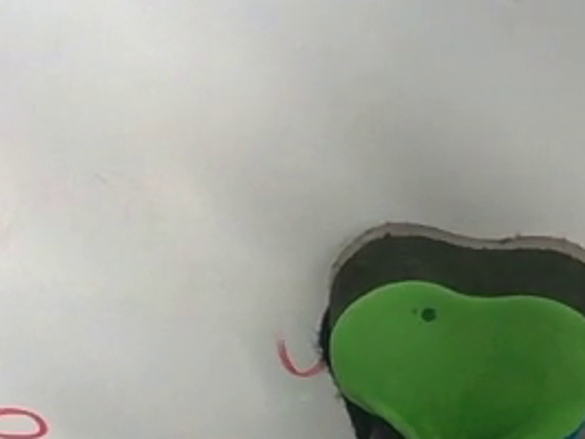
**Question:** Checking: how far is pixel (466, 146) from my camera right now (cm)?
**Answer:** 11.7 cm.

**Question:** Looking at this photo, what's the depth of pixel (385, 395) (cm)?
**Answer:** 11.7 cm.

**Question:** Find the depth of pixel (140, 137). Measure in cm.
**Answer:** 13.3 cm.

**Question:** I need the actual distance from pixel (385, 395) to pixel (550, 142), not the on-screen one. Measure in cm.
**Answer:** 3.7 cm.

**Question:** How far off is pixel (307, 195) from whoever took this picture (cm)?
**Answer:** 13.1 cm.

